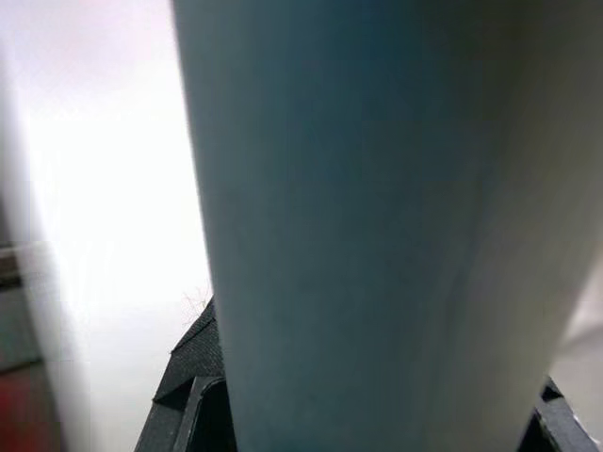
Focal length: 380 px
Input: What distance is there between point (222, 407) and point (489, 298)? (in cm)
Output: 4.7 cm
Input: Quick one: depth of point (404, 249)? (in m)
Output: 0.047 m
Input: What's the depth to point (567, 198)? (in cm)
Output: 6.1 cm
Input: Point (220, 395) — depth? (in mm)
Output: 68 mm
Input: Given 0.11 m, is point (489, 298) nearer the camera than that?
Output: yes
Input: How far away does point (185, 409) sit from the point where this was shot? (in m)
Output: 0.063 m
